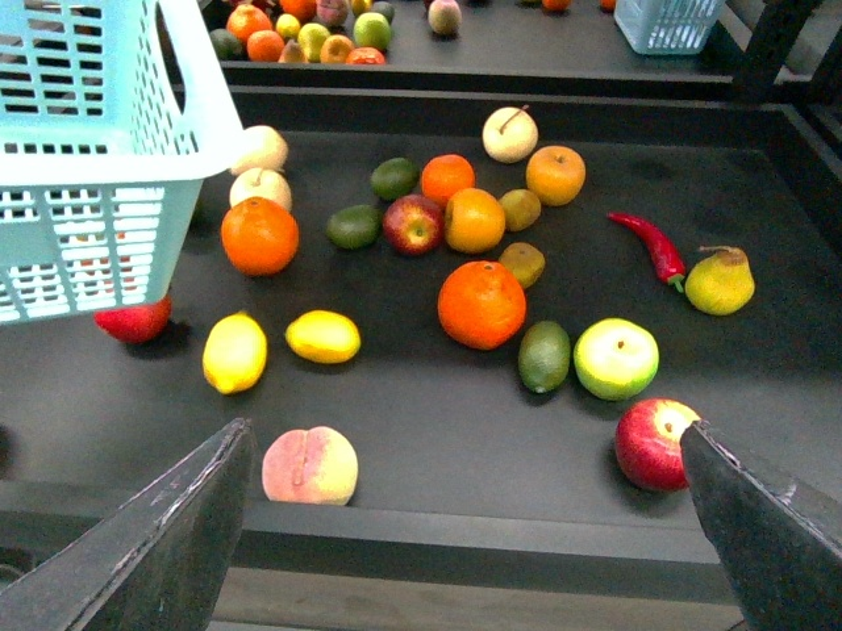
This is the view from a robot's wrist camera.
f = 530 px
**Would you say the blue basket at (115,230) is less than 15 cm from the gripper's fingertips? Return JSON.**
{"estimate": false}

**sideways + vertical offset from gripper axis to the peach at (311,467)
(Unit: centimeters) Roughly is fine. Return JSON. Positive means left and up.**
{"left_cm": 10, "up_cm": -26}

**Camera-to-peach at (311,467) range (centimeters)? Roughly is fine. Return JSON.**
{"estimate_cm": 44}

